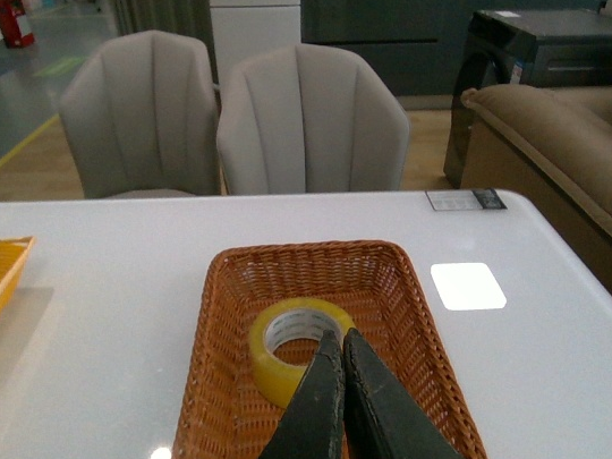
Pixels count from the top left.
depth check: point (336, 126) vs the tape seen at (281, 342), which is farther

Point (336, 126)

